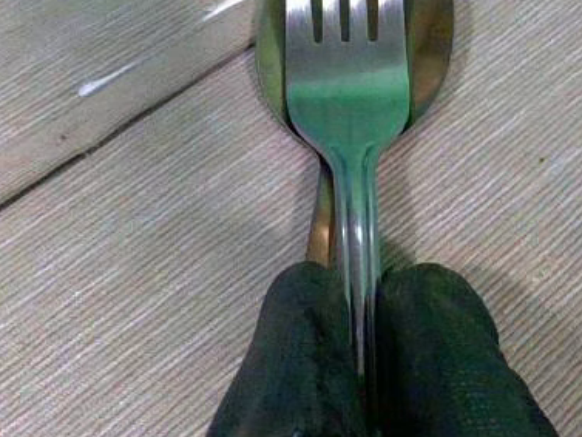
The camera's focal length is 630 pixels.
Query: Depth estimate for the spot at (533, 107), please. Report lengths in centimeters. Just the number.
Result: 12.3
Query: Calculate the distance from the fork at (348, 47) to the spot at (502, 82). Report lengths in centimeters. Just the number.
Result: 3.3
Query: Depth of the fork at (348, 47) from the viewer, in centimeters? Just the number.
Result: 12.1
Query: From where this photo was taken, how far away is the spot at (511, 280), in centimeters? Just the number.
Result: 10.8
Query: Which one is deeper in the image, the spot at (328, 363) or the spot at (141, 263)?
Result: spot at (141, 263)
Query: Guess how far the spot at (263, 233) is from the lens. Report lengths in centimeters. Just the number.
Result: 11.3
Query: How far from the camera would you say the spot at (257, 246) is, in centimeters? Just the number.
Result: 11.2
